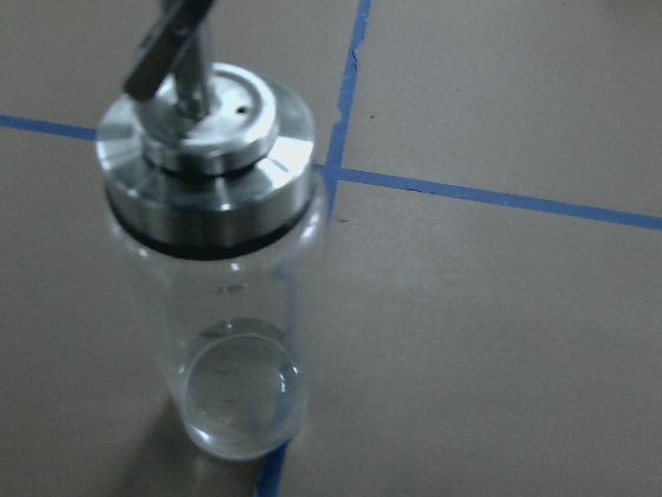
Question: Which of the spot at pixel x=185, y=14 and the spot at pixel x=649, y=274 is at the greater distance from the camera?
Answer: the spot at pixel x=649, y=274

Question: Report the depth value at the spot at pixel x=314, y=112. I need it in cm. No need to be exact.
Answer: approximately 37 centimeters

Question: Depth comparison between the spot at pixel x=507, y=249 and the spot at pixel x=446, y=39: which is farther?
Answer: the spot at pixel x=446, y=39

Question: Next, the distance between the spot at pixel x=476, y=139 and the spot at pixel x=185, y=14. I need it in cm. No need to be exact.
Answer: approximately 30 centimeters

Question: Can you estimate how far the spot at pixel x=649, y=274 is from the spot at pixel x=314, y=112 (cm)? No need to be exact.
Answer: approximately 24 centimeters

